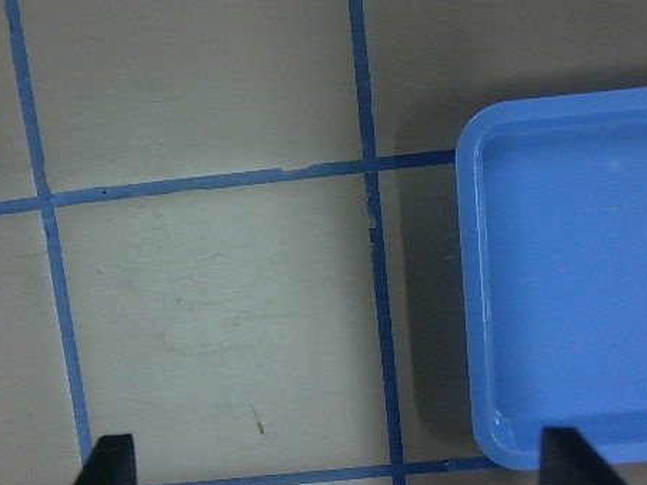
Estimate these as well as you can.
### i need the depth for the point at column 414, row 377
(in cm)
51.4

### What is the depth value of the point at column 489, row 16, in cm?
46.2

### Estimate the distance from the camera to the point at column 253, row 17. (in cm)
45.7

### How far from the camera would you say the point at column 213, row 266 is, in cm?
49.3

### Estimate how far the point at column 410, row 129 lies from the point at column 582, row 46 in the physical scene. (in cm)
13.1

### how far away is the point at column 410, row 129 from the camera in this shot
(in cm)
47.6

